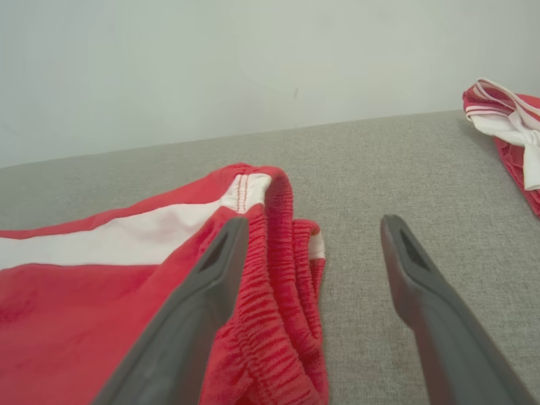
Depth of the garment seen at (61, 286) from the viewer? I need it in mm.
~236 mm.
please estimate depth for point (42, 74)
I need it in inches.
~25.6 in.
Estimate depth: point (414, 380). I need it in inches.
~5.4 in.
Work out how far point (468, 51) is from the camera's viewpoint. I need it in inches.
~18.3 in.
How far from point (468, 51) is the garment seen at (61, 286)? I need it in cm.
~56.5 cm.
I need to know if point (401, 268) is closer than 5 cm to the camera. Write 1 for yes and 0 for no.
0
